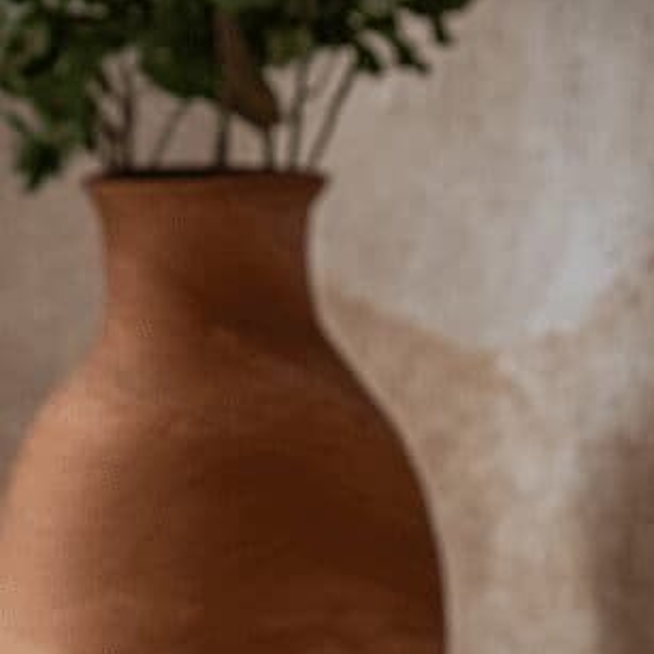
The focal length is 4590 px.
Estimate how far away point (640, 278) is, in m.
1.966
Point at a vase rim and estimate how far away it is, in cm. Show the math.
Position in the image: (209, 177)
Edge pixels: (86, 177), (327, 177)
Apparent span = 327 − 86 = 241 px
Physical span ≈ 9.8 cm
Depth = focal length × physical span ÷ apparent span = 4590 × 9.8 ÷ 241 = 186.6 cm
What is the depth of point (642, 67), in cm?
194.7
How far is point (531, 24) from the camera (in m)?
2.019
